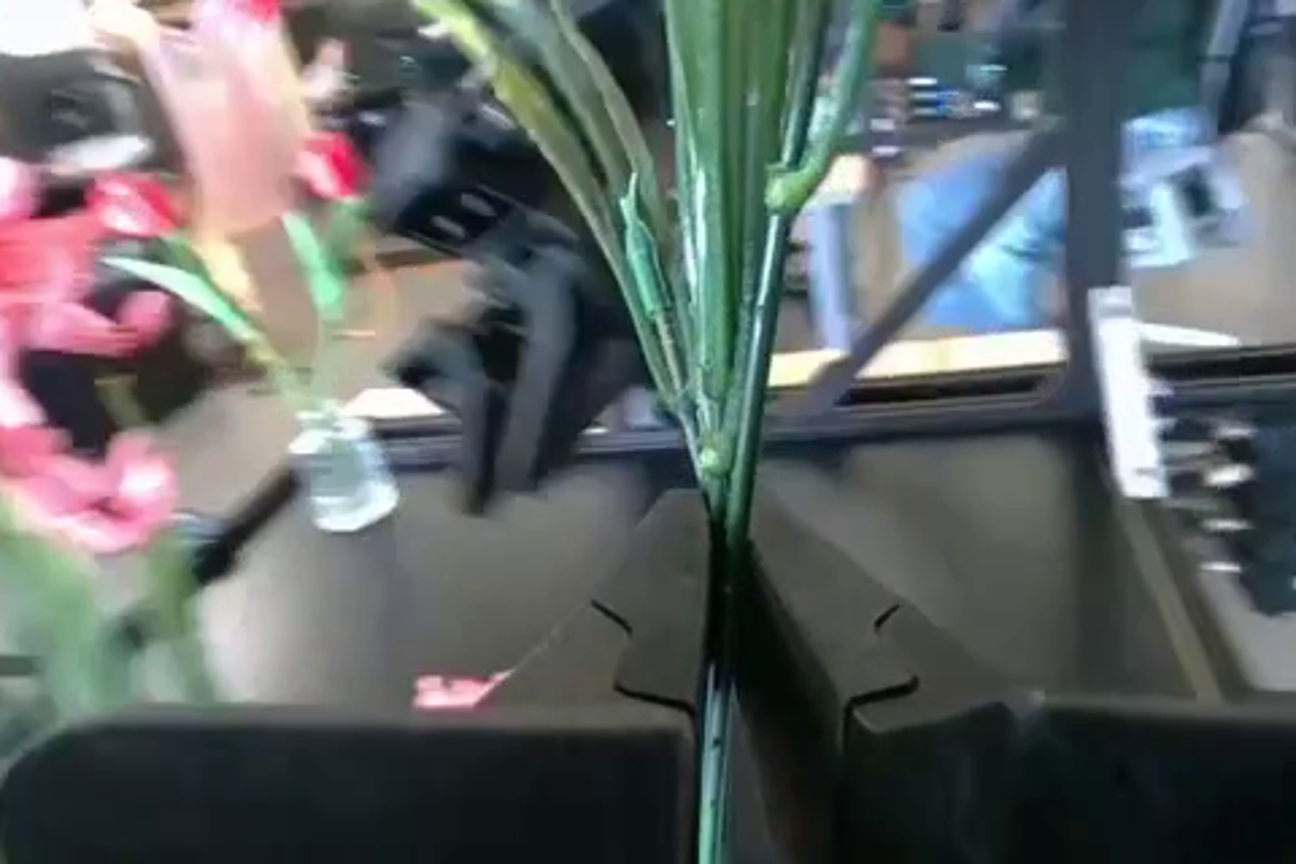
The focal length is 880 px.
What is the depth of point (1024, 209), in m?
0.63
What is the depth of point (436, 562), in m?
0.70
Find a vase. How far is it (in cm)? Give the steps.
Location: (349, 487)
Edge pixels: (320, 410), (363, 526)
Size in pixels = sqrt((363 - 320)^2 + (526 - 410)^2) = 124 px
Real size ≈ 11.0 cm
Distance = focal length * real size / size in pixels = 880 * 11.0 / 124 = 78.1 cm
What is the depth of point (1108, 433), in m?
0.66
